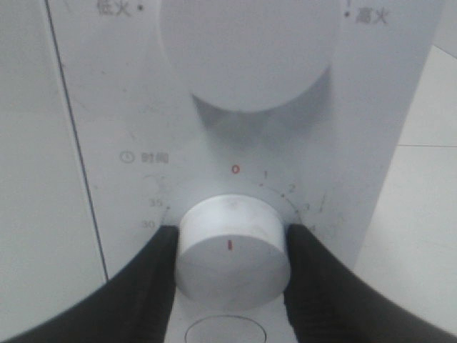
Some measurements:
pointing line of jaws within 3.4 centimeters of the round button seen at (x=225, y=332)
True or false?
false
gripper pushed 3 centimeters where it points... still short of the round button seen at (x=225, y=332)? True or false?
false
